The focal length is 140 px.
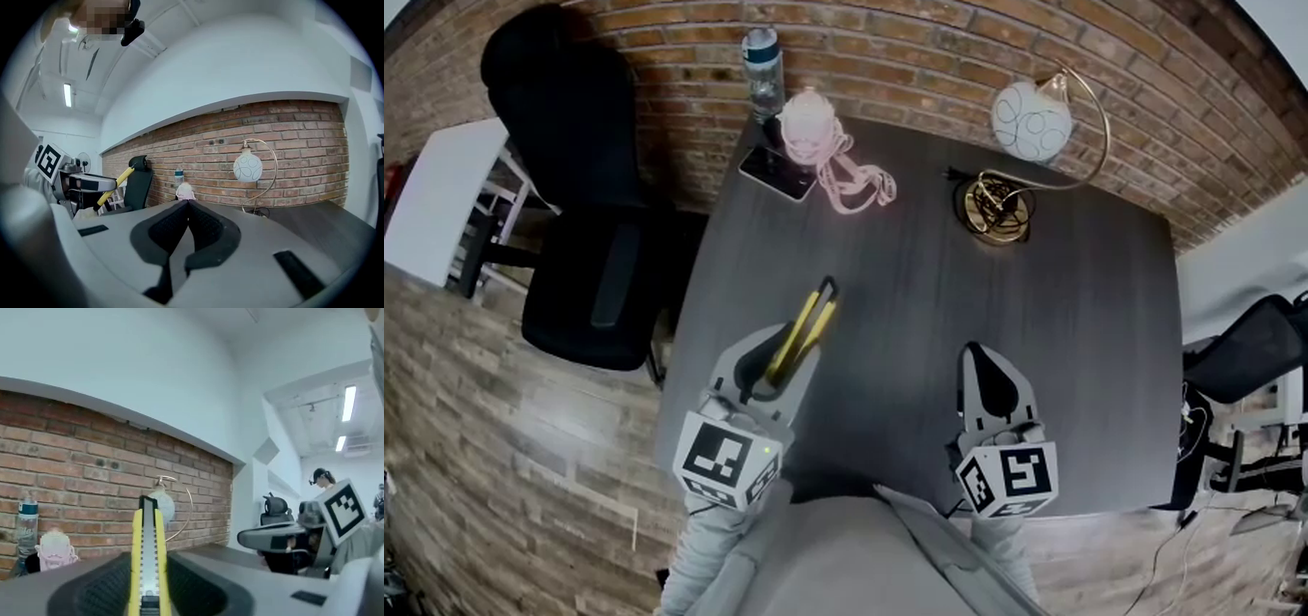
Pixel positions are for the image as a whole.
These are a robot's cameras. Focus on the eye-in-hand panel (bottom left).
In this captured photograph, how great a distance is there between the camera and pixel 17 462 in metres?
0.293

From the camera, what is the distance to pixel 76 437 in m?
0.485

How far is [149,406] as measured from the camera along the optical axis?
24.88 inches

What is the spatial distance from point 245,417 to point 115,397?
1188 mm

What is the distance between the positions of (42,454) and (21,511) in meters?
0.238

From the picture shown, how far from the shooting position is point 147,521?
110mm

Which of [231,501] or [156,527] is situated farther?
[231,501]

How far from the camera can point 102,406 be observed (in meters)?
0.510

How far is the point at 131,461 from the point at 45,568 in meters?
0.564

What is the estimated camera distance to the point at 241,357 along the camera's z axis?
5.344ft

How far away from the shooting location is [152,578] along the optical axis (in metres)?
0.079

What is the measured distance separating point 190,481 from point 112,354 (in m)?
0.821

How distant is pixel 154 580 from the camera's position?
78 millimetres

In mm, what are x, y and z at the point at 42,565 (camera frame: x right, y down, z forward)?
(-411, 297, 208)

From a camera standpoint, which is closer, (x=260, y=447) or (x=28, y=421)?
(x=28, y=421)

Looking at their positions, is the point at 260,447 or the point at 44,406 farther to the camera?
the point at 260,447

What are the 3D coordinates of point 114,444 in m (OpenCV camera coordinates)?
(-0.353, -0.089, 0.610)
